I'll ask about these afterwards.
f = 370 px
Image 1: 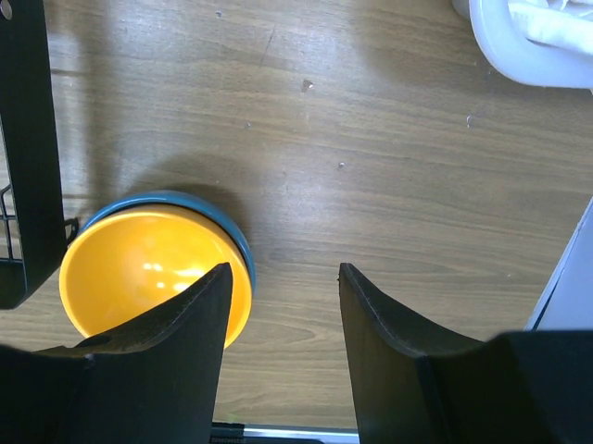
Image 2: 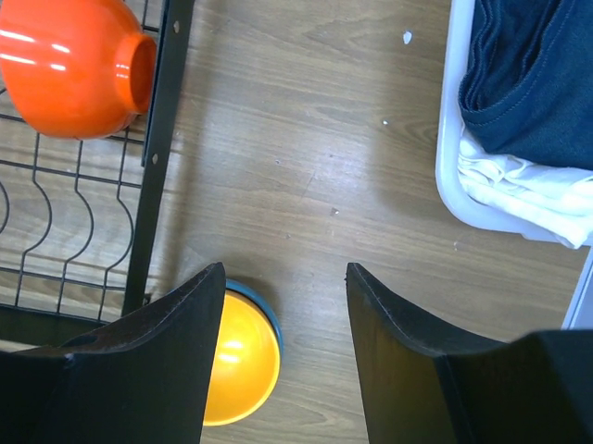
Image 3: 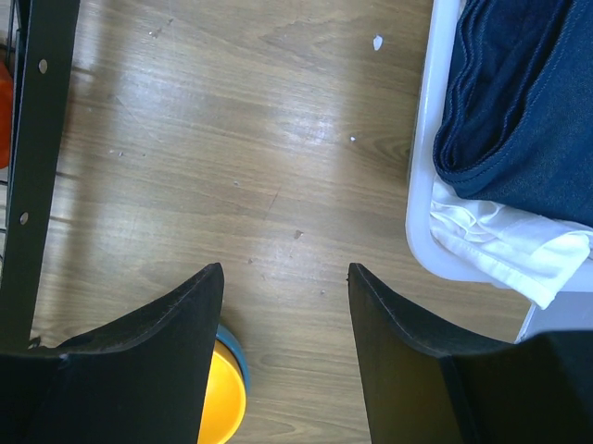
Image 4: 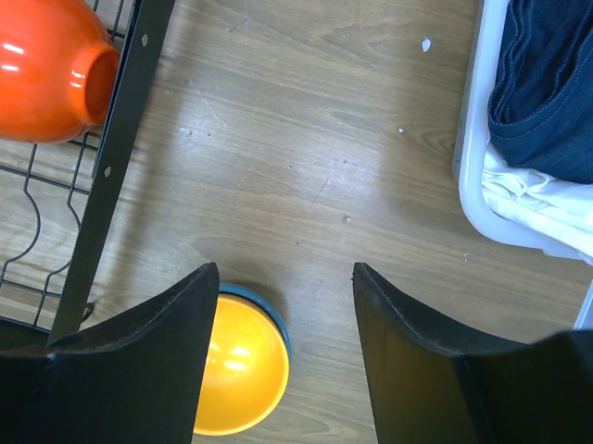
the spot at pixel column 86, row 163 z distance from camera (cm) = 31
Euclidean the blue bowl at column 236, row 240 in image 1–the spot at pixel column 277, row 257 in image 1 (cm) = 6
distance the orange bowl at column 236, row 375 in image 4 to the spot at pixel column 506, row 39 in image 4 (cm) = 31
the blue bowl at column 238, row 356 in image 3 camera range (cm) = 29
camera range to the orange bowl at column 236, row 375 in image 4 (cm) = 31
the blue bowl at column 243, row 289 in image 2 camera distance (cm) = 30
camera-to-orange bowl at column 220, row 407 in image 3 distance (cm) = 30
